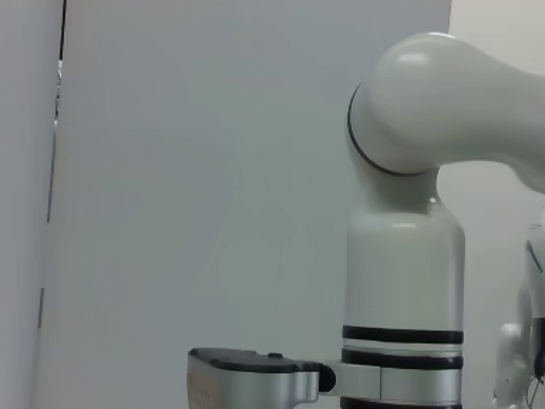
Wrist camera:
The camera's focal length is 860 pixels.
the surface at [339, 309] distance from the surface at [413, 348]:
368 millimetres.
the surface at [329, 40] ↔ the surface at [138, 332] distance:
350 millimetres.
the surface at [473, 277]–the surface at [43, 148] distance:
1640 millimetres.
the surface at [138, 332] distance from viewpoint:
880 millimetres.
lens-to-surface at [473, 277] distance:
2316 millimetres.
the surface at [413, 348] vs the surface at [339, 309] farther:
The surface at [339, 309].
